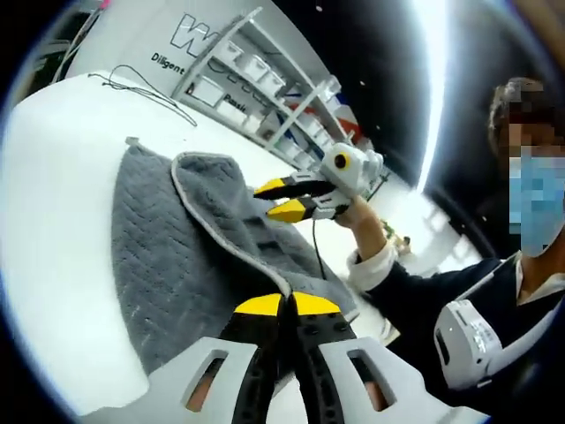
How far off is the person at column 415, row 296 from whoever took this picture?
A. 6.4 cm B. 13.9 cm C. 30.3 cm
C. 30.3 cm

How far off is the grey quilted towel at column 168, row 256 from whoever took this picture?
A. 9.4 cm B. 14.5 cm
B. 14.5 cm

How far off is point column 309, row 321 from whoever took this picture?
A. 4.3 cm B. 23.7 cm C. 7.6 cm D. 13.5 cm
C. 7.6 cm

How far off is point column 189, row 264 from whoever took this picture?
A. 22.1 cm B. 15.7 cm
B. 15.7 cm

